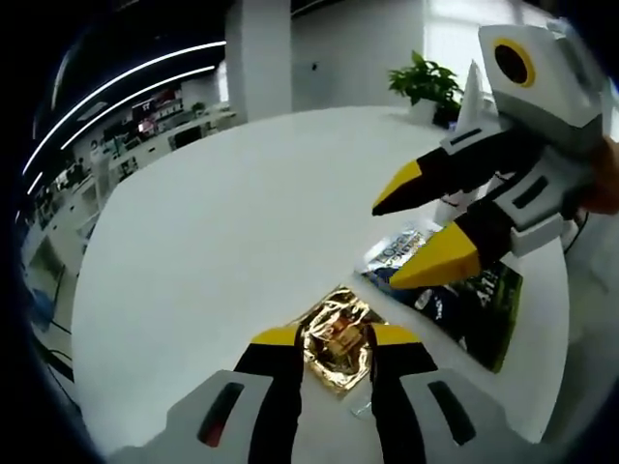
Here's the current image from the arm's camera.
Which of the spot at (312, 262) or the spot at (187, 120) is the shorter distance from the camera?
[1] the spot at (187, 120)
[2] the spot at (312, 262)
2
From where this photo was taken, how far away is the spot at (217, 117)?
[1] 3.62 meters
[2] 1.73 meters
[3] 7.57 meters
2
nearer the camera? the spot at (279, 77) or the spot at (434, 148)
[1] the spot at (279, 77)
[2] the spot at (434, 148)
2
